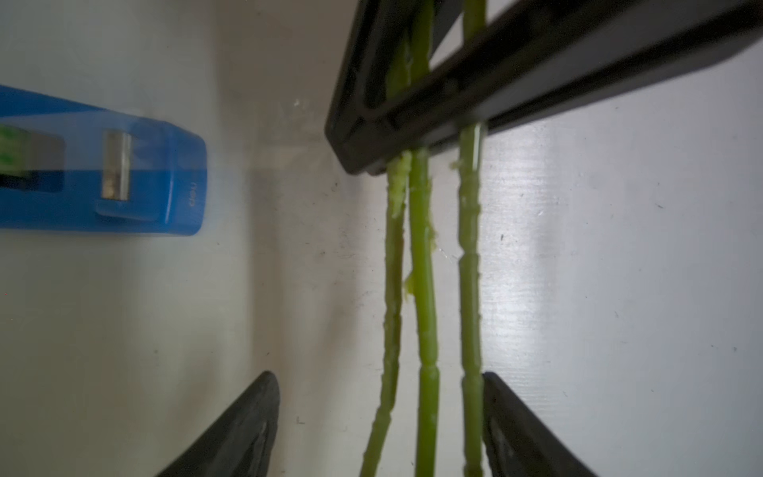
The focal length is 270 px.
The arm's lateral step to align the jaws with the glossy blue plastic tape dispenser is 11.4 centimeters left.
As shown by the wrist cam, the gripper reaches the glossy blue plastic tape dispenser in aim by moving up.
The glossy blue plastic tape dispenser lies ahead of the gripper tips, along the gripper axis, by 4.5 centimeters.
